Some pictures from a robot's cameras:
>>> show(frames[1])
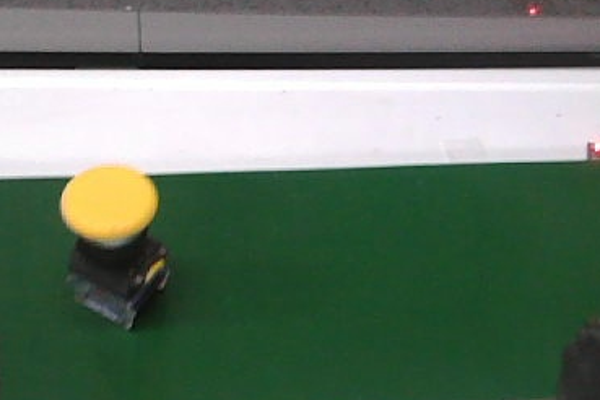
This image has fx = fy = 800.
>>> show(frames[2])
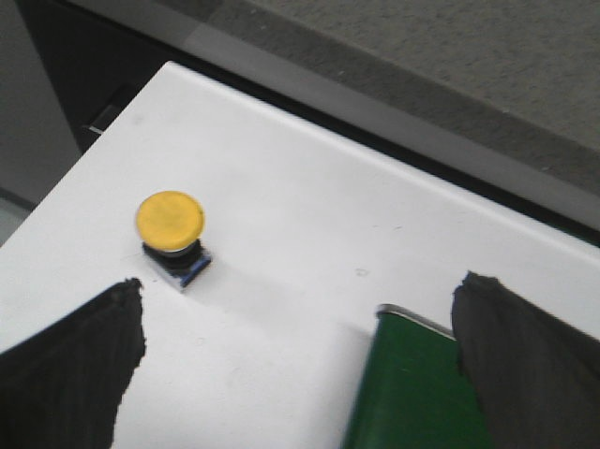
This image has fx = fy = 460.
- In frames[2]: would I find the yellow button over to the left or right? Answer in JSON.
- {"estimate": "left"}
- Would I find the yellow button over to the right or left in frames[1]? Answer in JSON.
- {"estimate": "left"}
